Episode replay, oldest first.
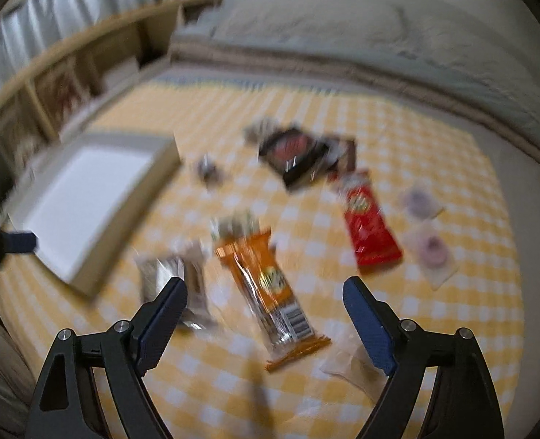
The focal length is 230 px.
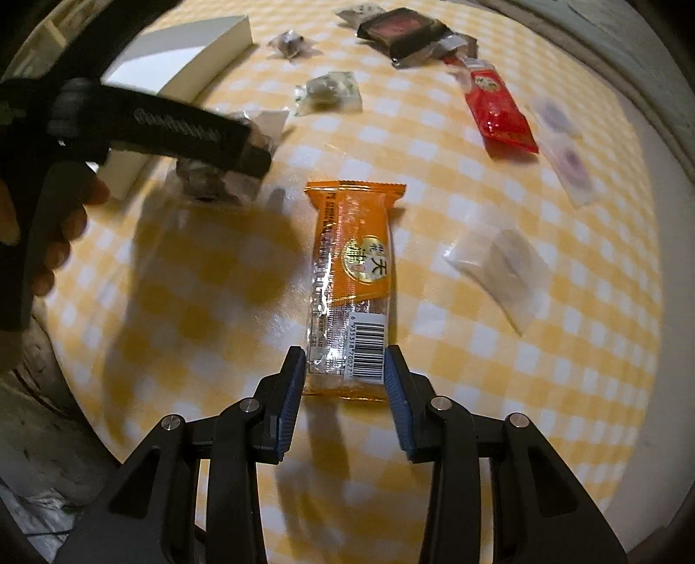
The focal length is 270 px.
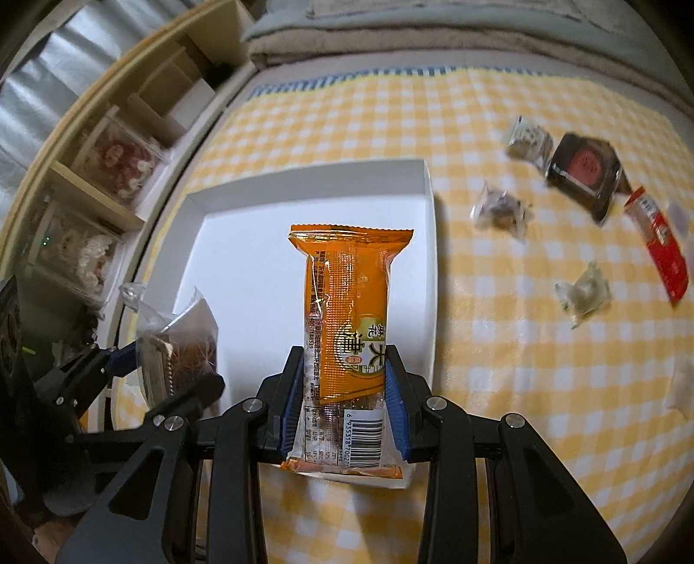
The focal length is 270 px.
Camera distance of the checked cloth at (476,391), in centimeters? It's about 17.7 cm away.
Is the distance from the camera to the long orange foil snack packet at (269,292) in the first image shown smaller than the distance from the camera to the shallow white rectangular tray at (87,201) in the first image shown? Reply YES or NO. YES
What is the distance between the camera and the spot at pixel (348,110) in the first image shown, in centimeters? The camera is 38.6 cm from the spot at pixel (348,110) in the first image shown.
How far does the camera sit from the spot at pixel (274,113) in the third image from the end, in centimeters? The depth is 39.7 cm.
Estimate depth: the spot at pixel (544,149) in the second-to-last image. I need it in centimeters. I'd say 17.3 cm.
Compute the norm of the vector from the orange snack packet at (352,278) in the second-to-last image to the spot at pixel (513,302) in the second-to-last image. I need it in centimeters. My estimate is 10.9 cm.
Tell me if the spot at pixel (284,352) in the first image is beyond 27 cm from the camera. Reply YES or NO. NO
